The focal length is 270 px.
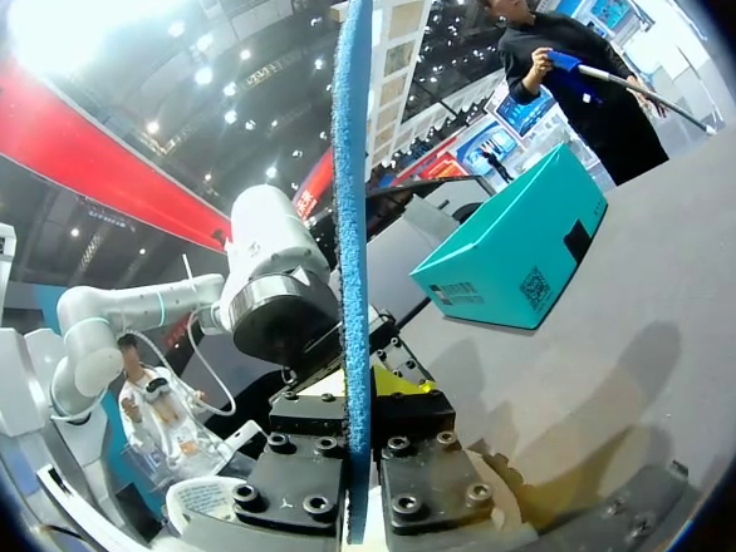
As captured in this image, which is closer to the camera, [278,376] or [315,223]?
[278,376]

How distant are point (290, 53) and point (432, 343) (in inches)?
253.97

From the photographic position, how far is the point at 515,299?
29.6 cm

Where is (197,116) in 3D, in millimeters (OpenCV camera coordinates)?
(-3522, -3339, 3963)

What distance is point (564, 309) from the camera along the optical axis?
267 mm

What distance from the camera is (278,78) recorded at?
4.48 meters

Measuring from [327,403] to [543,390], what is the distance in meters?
0.23

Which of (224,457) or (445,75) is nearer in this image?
(224,457)

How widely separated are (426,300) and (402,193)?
44.61 inches

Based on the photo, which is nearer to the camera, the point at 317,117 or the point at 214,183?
the point at 214,183

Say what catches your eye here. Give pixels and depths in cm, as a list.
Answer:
- insole [354, 233]: 7.0 cm

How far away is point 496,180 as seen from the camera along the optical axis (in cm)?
662.7

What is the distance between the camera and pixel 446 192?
2710mm

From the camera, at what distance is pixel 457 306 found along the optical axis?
0.50 meters

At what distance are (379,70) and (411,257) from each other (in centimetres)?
612.9

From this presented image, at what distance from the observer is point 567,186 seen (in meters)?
0.31

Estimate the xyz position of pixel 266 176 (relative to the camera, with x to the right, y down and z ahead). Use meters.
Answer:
(-2.635, -2.615, 6.277)

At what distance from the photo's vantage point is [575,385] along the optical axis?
165 millimetres
